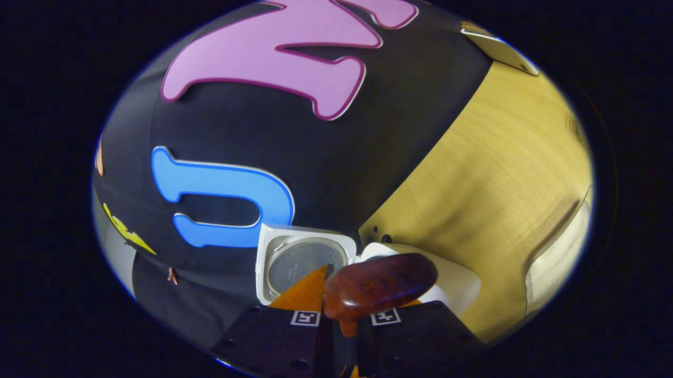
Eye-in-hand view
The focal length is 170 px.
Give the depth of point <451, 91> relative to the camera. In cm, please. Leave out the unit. 25.9
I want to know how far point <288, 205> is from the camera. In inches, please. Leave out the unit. 12.5
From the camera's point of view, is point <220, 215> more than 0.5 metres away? nope
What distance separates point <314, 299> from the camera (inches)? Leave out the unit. 3.3
